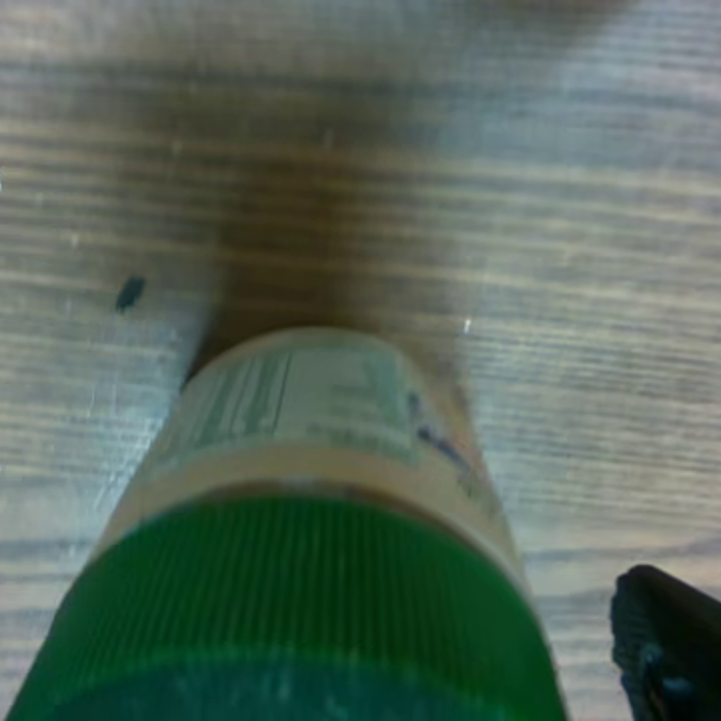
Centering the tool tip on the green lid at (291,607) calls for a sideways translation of 1 mm left.
